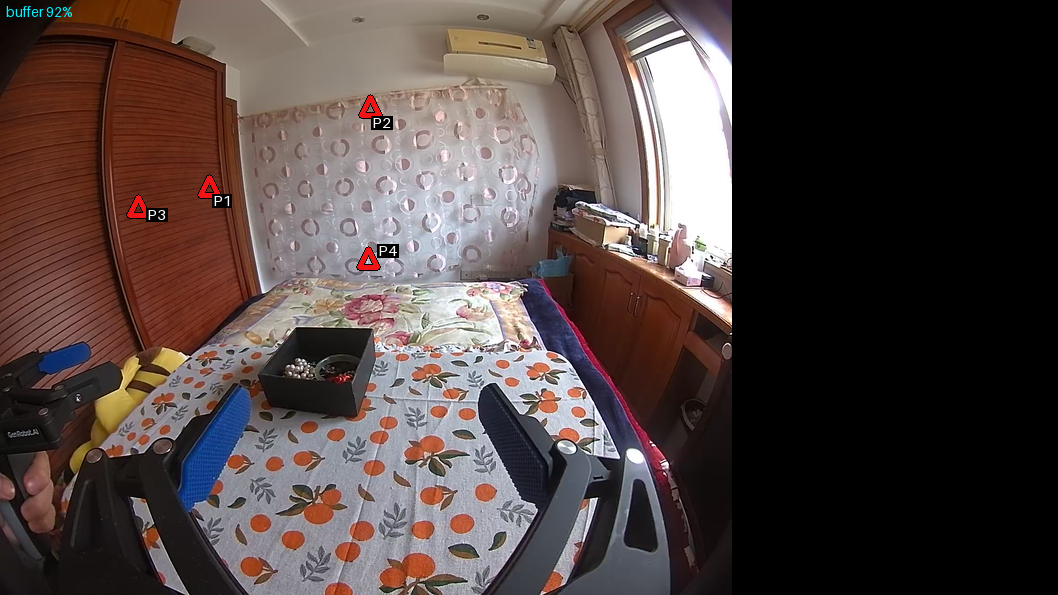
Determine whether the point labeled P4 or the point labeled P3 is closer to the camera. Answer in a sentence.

The point labeled P3 is nearer the lens.

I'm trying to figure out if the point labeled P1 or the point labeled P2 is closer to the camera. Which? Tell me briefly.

The point labeled P1, it seems.

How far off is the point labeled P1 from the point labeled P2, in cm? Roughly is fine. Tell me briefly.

Close to 140 cm.

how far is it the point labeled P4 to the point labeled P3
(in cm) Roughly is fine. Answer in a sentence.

It comes to 175 cm.

